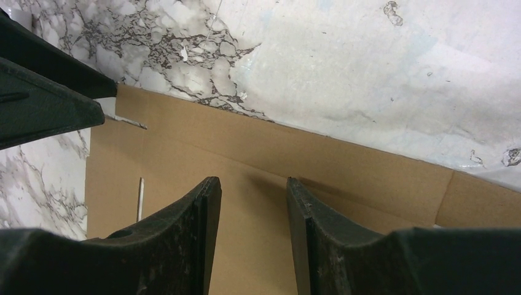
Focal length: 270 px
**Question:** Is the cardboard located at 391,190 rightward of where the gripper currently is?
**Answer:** yes

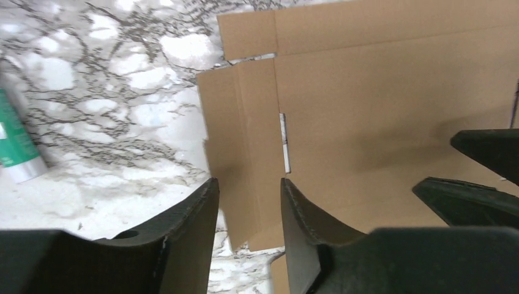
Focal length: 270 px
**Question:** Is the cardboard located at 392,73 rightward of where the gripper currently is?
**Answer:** yes

